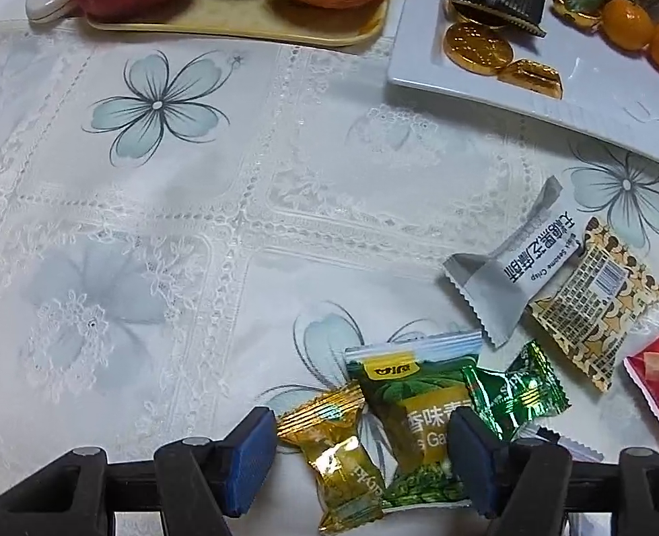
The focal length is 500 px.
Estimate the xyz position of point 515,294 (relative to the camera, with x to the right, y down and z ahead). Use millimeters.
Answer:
(76, 10, 195)

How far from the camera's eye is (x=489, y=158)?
0.242 metres

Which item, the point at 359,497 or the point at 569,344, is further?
the point at 569,344

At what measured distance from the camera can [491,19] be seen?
0.921ft

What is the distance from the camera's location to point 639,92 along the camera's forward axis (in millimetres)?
277

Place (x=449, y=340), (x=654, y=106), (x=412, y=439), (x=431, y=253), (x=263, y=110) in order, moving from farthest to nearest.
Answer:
(x=654, y=106) → (x=263, y=110) → (x=431, y=253) → (x=449, y=340) → (x=412, y=439)

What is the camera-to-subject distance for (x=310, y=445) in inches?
6.60

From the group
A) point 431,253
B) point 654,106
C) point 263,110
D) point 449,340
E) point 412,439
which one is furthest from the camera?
point 654,106

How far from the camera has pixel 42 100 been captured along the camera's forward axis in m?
0.248

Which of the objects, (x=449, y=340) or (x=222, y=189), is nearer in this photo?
(x=449, y=340)

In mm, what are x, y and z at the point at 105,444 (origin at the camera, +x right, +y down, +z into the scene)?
(-89, 67, 175)

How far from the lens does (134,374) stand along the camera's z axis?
0.617 feet

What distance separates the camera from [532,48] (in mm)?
282

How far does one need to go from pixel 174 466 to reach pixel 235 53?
0.777 ft

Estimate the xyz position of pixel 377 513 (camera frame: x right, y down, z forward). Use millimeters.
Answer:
(16, 88, 165)

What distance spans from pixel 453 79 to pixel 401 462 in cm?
18.5

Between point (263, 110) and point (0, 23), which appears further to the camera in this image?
point (0, 23)

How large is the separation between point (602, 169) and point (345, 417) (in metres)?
0.192

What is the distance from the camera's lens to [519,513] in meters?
0.069

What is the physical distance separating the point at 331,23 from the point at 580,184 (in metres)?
0.169

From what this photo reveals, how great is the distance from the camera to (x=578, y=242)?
204mm

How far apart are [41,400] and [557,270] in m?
0.226

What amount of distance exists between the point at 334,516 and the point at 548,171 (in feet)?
0.639
